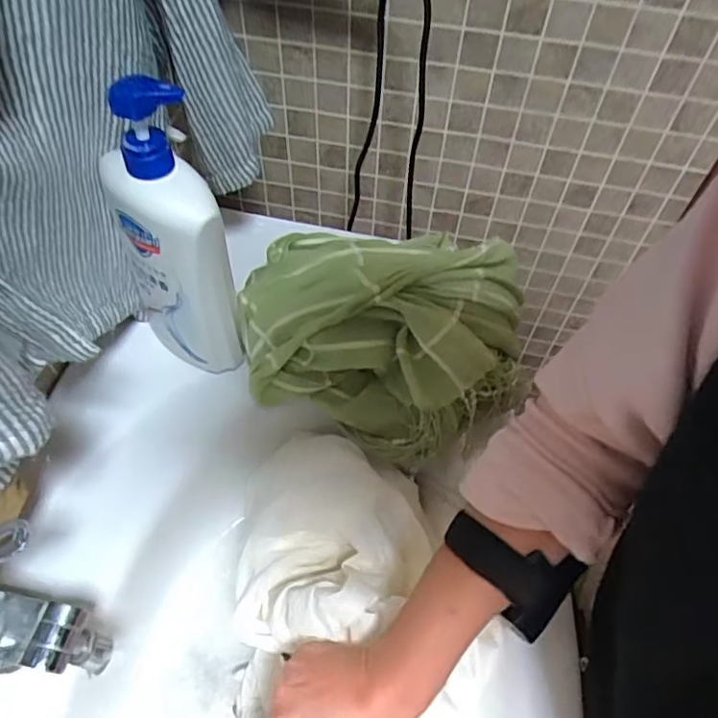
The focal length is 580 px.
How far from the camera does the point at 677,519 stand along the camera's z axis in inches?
13.11

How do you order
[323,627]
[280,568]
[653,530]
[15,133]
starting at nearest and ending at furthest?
[653,530] < [15,133] < [323,627] < [280,568]

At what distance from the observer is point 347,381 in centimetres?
55.7

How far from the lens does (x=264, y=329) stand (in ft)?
1.77

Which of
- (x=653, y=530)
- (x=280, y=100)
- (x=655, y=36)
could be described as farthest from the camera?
(x=280, y=100)

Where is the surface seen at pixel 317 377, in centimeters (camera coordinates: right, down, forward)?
(-4.0, 1.8, 55.6)

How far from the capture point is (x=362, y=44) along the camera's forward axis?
0.65m

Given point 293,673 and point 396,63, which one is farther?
point 396,63

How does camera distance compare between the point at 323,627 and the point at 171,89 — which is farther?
the point at 323,627

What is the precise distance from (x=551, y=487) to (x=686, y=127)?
1.720ft

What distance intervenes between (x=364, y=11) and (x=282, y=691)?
64.1cm

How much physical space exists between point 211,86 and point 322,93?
0.749 feet

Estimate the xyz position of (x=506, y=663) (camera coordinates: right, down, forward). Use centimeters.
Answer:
(11.7, 24.3, 45.9)

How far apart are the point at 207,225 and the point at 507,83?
412mm

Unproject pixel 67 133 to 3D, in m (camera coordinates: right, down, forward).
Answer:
(-0.215, -0.166, 0.425)

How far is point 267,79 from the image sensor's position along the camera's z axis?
70.2 centimetres

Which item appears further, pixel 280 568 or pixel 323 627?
pixel 280 568

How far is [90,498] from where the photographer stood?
520mm

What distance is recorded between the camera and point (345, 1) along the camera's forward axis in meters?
0.62

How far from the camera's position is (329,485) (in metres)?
0.51

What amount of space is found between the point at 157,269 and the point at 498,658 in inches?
16.70

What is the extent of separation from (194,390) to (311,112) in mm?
386

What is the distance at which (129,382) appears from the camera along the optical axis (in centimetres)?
58.0
